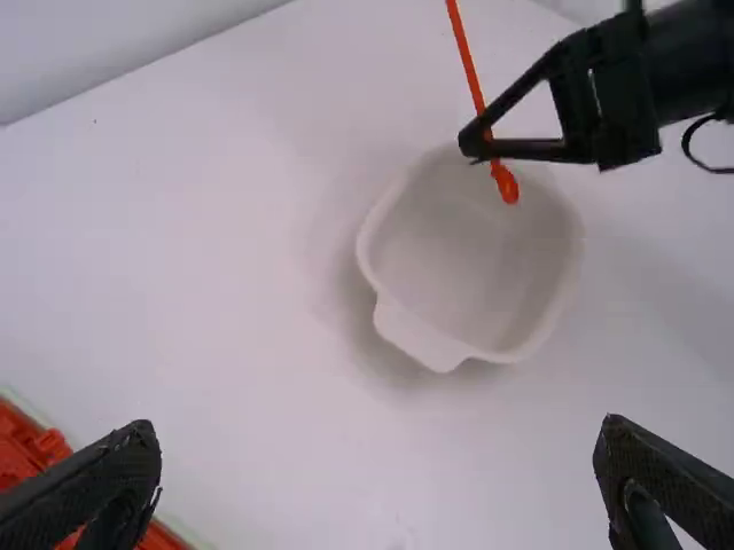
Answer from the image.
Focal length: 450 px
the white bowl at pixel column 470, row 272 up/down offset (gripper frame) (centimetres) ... down 7.8
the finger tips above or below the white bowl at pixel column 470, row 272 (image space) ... below
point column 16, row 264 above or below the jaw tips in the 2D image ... above
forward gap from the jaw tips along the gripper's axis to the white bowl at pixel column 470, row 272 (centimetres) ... 24.9
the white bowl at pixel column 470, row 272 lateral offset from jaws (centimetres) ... right 7.3
